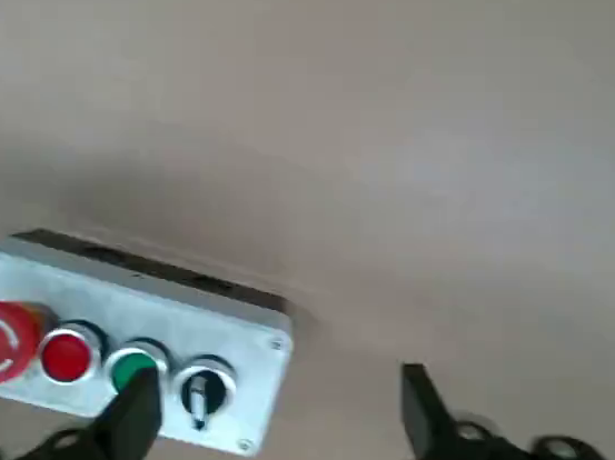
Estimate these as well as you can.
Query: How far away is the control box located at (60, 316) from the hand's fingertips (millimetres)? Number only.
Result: 130
